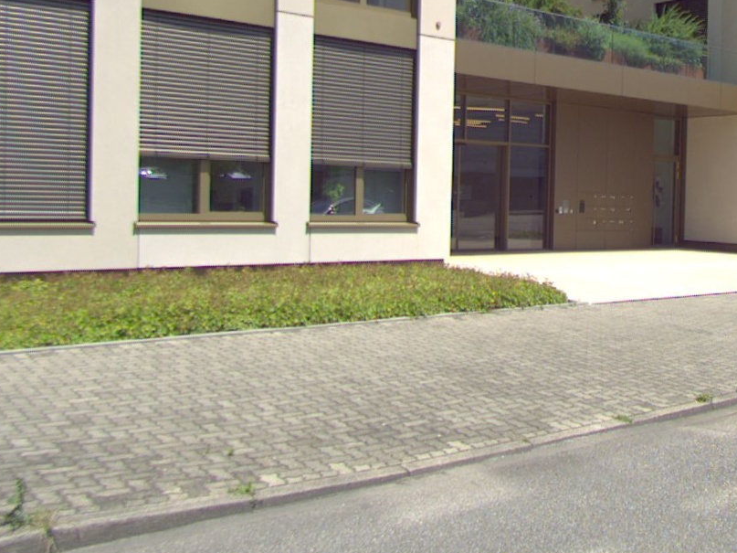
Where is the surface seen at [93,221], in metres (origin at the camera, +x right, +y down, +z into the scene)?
(-3.72, -0.75, 13.44)

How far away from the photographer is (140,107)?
45.0 feet

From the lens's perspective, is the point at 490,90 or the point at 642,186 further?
the point at 642,186

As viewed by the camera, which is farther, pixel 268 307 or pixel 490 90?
pixel 490 90

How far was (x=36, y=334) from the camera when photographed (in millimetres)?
9378

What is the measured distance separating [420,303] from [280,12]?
5798mm

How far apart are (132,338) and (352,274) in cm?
471

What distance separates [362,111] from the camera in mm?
15580

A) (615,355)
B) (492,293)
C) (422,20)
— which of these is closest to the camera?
(615,355)

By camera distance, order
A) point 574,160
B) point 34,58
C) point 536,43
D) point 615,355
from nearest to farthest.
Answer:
point 615,355 → point 34,58 → point 536,43 → point 574,160

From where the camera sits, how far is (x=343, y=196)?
52.7 feet

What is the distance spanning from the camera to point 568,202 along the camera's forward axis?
23500mm

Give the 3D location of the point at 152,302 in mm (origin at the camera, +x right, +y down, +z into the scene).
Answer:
(-2246, 245, 10284)

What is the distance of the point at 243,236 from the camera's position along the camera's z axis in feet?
47.8

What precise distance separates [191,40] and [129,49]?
0.98 meters

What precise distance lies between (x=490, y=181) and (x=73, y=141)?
1902cm

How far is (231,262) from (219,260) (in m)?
0.20

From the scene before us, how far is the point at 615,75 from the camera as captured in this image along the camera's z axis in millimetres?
20811

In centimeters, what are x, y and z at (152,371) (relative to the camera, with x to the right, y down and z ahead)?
(-178, 76, 819)

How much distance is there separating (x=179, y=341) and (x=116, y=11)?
232 inches

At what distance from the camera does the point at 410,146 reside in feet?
52.9

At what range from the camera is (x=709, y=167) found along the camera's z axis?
2519 cm

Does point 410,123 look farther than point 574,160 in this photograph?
No
